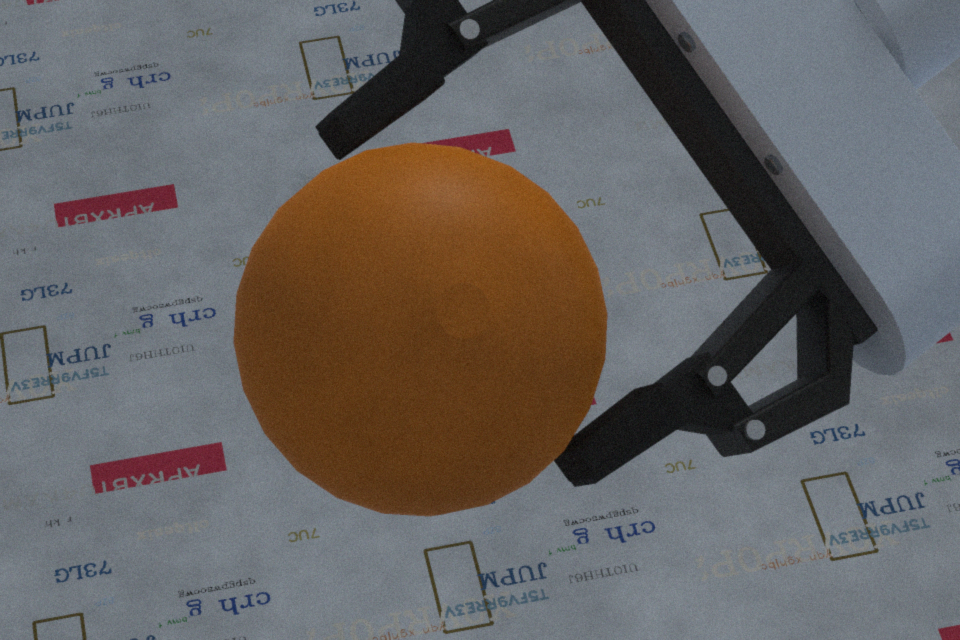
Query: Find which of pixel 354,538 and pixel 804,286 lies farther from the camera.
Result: Pixel 354,538.
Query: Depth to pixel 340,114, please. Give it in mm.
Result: 559mm.
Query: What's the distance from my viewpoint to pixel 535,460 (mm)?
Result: 546mm.
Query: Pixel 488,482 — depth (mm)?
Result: 543mm.
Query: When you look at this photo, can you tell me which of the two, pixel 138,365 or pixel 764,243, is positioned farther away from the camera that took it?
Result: Pixel 138,365.
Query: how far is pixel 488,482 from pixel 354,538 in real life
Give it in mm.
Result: 1099mm.
